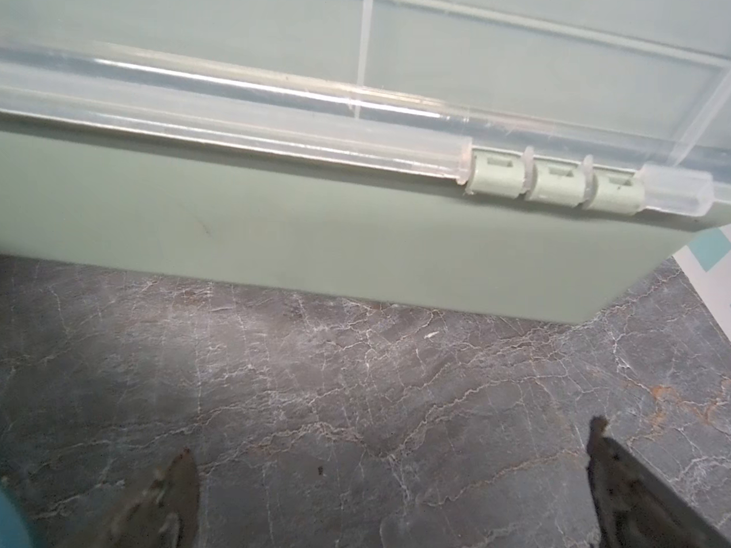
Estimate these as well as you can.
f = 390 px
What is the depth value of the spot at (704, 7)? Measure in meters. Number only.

0.090

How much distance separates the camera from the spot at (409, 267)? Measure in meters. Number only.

0.183

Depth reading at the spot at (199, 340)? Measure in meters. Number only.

0.198

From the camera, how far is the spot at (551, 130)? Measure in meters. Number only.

0.117

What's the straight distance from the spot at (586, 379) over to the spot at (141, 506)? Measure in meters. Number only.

0.209

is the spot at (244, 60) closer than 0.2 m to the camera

Yes.

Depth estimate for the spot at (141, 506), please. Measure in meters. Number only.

0.078

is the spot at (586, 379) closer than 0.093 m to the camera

No.

